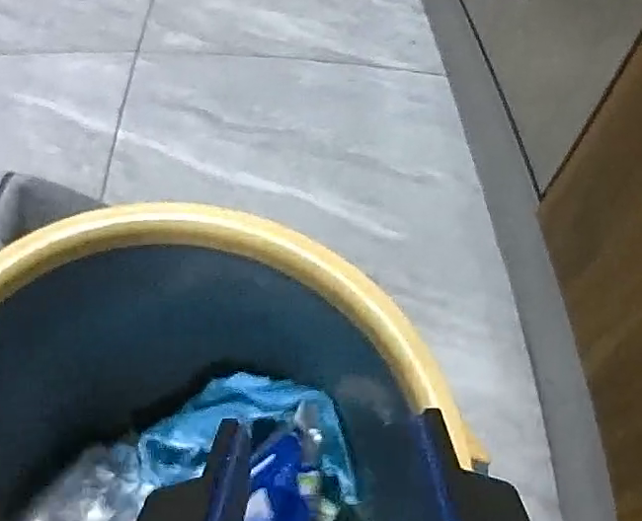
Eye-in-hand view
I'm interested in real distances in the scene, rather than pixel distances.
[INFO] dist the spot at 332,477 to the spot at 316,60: 0.650 metres.
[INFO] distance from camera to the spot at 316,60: 0.831 metres.
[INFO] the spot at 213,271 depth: 0.312 metres.
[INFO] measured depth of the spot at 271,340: 0.341 metres.
